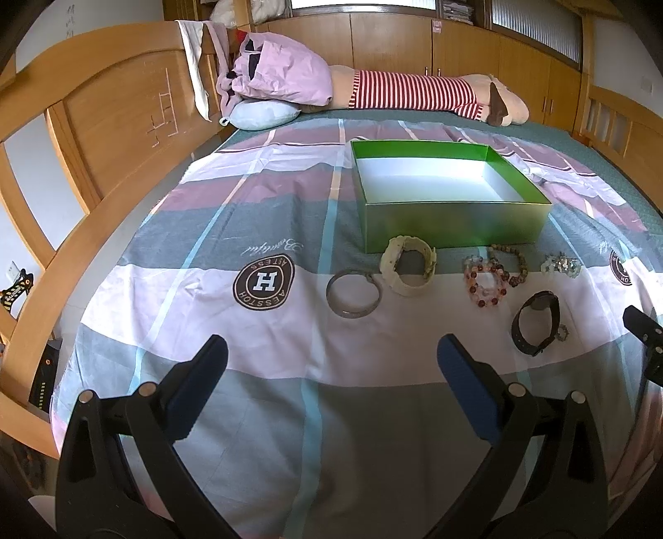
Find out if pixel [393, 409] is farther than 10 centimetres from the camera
Yes.

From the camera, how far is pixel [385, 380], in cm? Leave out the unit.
20.0

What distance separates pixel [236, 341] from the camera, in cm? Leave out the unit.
23.5

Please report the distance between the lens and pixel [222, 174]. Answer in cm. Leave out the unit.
51.8

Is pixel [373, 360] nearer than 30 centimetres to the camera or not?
Yes.

